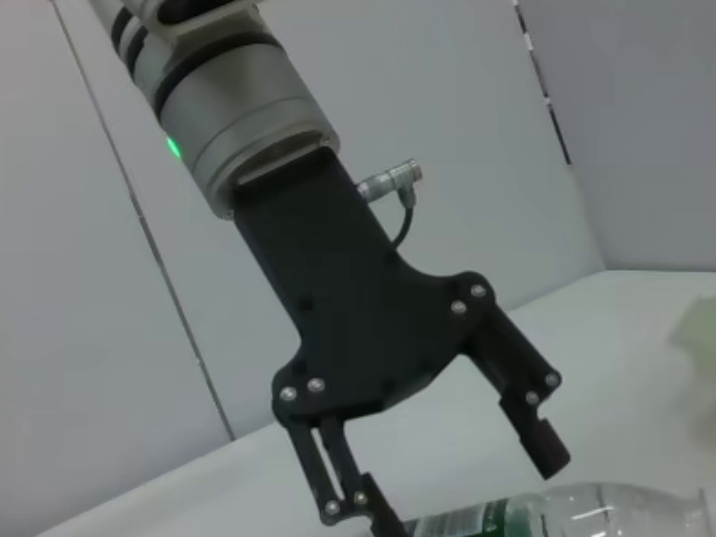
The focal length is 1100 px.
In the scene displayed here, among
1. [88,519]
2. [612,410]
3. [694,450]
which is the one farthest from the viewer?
[88,519]

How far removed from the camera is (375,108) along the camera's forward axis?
3.324 ft

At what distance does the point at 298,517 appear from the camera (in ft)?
2.40

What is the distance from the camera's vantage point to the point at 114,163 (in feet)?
3.11

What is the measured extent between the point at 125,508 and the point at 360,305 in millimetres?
568

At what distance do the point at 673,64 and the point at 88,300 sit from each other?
1.705ft

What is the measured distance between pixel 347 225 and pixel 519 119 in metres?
0.68

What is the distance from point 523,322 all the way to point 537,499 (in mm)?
560

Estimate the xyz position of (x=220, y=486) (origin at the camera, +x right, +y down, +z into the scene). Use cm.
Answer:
(-10.8, 17.1, 86.6)

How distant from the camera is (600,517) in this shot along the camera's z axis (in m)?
0.45

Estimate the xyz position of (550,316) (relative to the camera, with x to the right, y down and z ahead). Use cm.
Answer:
(17.5, 4.4, 99.7)

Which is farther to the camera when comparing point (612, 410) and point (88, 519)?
point (88, 519)

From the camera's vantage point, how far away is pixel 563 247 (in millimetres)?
1078

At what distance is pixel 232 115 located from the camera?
0.41 m

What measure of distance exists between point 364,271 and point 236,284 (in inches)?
23.31

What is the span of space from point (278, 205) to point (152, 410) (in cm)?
59.5

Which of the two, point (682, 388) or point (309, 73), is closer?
point (682, 388)

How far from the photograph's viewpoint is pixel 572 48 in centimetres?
98.9

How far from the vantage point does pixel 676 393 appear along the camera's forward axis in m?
0.70

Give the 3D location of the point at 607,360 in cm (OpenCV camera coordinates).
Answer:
(18.5, 6.8, 81.4)

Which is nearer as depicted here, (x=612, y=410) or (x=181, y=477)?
(x=612, y=410)

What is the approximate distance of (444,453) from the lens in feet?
2.46

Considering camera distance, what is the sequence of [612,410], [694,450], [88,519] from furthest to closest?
[88,519] > [612,410] > [694,450]
